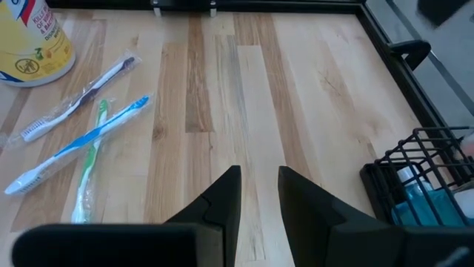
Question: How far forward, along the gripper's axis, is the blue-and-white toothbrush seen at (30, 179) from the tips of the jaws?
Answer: Still 12.9 cm.

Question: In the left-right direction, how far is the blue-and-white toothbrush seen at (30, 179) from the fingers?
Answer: About 23.5 cm to the left, I think.

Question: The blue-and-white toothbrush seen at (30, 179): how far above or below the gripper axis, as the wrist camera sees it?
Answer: Just 8.1 cm down.

